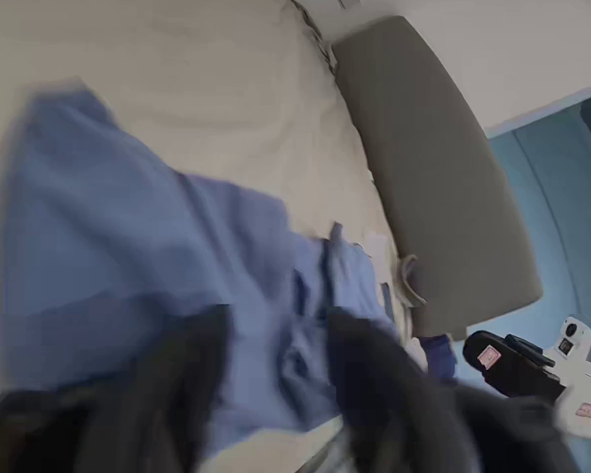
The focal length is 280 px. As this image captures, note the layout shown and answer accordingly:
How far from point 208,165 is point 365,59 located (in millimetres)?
1360

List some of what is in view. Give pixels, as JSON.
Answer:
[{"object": "shirt", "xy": [113, 219]}]

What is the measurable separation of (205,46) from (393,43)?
131.6 centimetres

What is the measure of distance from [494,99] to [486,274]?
0.75m

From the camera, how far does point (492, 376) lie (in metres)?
0.22

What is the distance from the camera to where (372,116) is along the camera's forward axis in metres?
1.14

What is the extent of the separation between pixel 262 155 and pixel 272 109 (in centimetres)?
10.9

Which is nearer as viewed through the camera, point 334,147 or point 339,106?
point 334,147

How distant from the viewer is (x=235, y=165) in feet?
0.82

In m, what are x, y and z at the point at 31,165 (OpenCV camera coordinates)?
(-0.116, -0.025, 0.086)

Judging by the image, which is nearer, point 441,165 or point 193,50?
point 193,50

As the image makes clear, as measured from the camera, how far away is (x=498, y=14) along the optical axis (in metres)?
0.93

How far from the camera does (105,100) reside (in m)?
0.13

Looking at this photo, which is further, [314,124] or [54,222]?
[314,124]

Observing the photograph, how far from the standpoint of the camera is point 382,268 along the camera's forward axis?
0.68 m

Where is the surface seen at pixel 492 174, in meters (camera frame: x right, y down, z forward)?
(0.714, -0.192, 0.854)

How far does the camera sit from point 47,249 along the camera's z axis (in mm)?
88

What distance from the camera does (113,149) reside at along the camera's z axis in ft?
0.41
